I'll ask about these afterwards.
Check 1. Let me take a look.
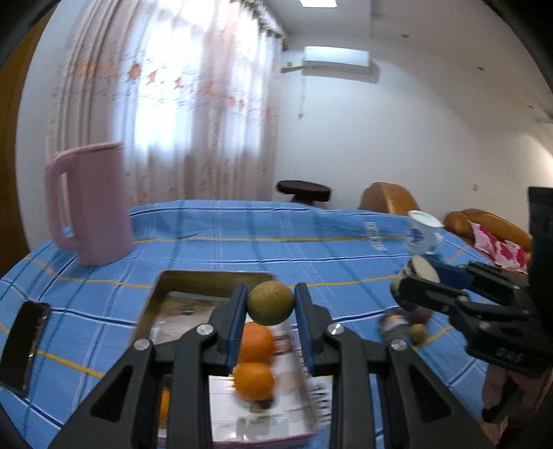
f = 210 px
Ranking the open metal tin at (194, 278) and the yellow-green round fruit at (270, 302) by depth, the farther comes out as the open metal tin.
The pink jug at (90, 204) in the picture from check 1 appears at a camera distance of 255 mm.
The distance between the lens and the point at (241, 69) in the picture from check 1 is 1421 mm.
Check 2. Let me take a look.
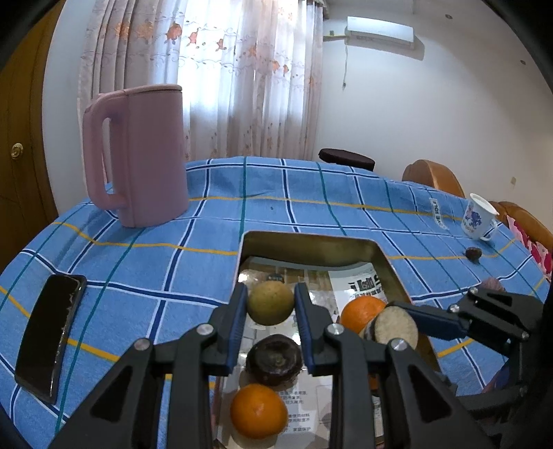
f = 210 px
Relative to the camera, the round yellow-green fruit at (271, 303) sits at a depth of 106 mm.
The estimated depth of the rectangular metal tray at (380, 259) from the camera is 205 mm.
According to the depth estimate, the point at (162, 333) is 148 mm from the camera.
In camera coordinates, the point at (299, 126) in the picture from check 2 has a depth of 1930 mm.
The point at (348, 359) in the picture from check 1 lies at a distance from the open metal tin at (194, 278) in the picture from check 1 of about 229 mm.
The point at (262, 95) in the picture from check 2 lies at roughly 1284 mm from the camera.
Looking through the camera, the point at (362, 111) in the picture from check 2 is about 1999 mm away.
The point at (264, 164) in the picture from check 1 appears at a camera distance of 2349 mm.
